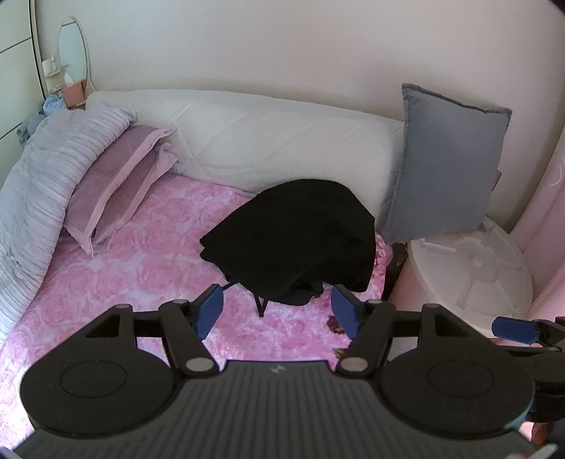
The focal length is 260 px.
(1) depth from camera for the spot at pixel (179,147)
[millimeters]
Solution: 826mm
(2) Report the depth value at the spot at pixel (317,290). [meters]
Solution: 0.54m
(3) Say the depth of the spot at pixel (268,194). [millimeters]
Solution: 720mm
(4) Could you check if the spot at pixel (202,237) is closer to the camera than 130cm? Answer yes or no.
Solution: yes
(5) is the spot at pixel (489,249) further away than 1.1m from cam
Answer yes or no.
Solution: no
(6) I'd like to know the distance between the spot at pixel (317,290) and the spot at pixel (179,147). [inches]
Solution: 25in
